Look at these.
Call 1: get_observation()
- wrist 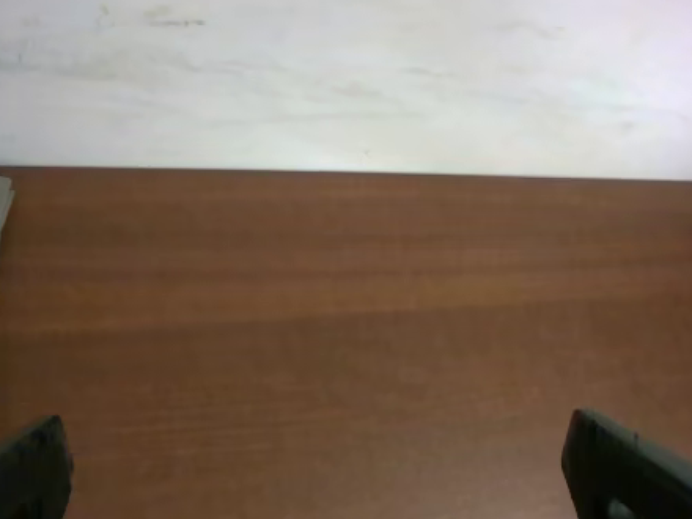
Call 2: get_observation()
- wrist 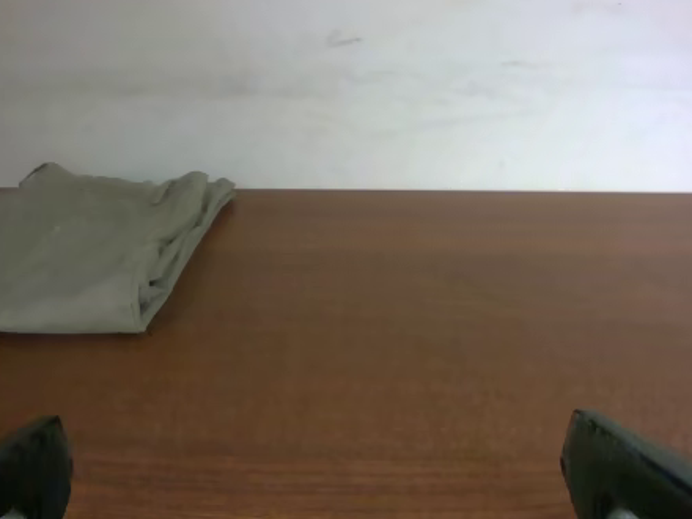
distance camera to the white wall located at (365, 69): 560 mm
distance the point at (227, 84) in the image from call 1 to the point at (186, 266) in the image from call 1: 158 mm
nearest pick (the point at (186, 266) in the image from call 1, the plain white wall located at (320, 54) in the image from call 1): the plain white wall located at (320, 54) in the image from call 1
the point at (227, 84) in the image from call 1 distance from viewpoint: 384 mm
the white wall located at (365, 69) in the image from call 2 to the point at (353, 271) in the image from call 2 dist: 237 mm
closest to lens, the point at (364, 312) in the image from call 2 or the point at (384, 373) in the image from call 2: the point at (384, 373) in the image from call 2
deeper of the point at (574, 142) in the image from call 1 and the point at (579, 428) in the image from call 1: the point at (574, 142) in the image from call 1
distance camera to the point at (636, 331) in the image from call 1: 566 mm
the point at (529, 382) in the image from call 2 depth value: 345 mm
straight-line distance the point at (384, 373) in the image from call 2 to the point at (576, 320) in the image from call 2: 165 mm
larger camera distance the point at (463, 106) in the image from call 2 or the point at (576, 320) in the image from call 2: the point at (463, 106) in the image from call 2
